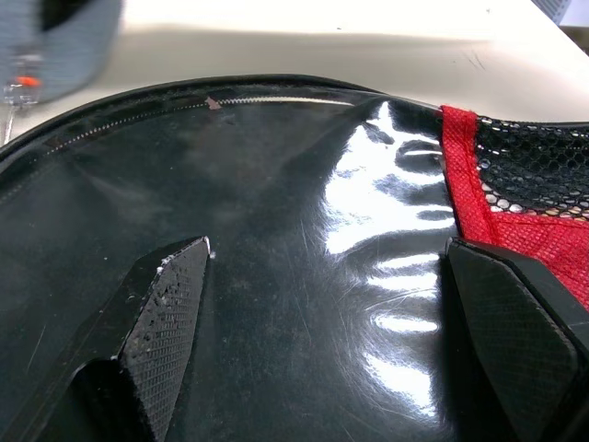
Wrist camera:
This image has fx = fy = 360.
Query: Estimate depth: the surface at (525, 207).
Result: 4.6 inches
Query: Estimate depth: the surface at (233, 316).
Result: 3.7 inches
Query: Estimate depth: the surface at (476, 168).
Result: 4.9 inches
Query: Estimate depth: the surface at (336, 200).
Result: 4.5 inches
